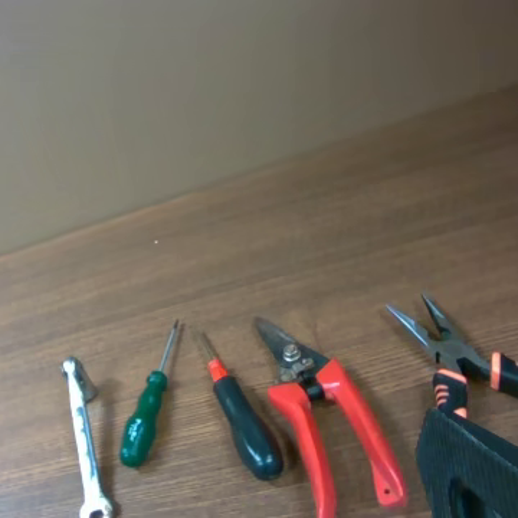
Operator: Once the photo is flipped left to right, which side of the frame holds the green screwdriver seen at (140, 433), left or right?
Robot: right
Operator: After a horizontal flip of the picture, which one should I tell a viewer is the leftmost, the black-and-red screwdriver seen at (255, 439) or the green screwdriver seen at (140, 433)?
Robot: the black-and-red screwdriver
